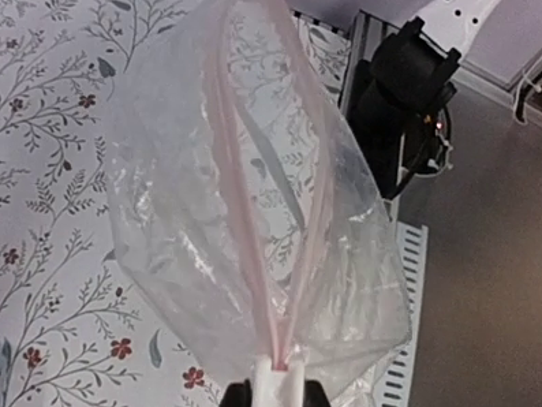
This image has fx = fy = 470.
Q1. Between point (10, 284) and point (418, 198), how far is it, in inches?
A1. 16.8 inches

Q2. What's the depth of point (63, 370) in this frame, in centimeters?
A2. 33.1 centimeters

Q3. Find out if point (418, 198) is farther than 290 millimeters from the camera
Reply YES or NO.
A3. YES

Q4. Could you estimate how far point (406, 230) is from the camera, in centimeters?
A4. 48.9 centimeters

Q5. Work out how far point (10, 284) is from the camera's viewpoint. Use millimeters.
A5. 346 millimeters

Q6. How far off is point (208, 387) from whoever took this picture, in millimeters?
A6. 360 millimeters

